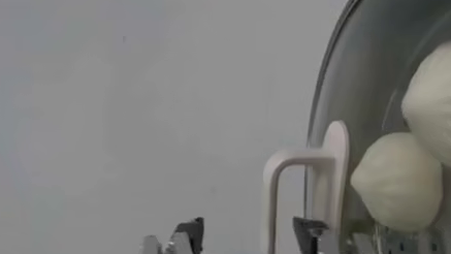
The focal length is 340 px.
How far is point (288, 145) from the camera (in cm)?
52.9
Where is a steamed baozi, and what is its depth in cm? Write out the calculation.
Pixel: (396, 177)
Edge pixels: (367, 151), (433, 217)
Size in the image = √((433 - 367)² + (217 - 151)²) = 93 px
Real size ≈ 6.8 cm
Distance = focal length · real size / size in the image = 340 · 6.8 / 93 = 24.9 cm
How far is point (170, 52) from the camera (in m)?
0.498
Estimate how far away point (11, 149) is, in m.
0.516
